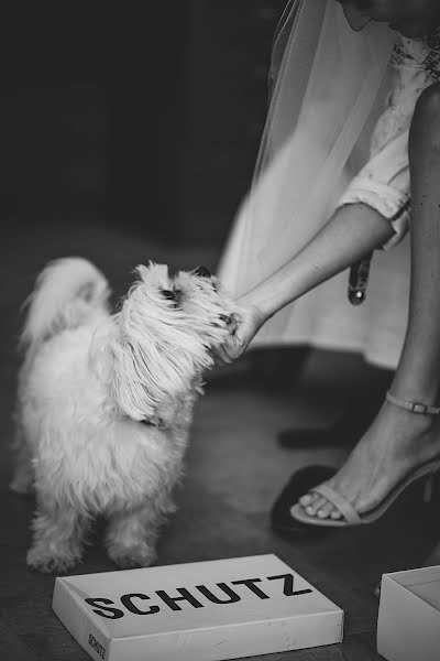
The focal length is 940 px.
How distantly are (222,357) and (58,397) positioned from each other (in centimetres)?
26

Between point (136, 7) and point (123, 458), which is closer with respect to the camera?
point (123, 458)

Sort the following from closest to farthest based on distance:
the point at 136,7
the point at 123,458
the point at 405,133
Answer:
1. the point at 123,458
2. the point at 405,133
3. the point at 136,7

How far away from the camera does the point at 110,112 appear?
5863 mm

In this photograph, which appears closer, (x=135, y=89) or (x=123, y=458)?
(x=123, y=458)

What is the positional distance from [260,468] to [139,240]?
10.6 feet

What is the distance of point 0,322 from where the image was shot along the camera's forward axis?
3123 mm

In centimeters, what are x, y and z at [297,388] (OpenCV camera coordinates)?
(21, 16, 258)

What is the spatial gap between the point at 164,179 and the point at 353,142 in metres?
3.50

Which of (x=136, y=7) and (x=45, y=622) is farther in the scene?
(x=136, y=7)

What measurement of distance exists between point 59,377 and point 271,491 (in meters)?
0.54

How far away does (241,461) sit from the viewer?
2016 mm

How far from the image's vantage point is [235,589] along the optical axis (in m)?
1.30

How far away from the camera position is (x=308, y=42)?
1661 mm

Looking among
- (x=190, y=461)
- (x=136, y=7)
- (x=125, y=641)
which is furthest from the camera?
(x=136, y=7)

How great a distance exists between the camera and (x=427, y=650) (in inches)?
45.4

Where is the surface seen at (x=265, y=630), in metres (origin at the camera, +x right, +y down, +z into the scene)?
(0.06, 0.39, 1.22)

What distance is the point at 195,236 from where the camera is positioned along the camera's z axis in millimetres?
4984

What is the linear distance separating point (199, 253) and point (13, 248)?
926 mm

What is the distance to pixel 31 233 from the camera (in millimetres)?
5016

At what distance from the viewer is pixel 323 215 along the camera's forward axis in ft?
5.92

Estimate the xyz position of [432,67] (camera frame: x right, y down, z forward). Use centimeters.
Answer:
(37, -46, 164)

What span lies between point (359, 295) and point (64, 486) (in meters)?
0.64
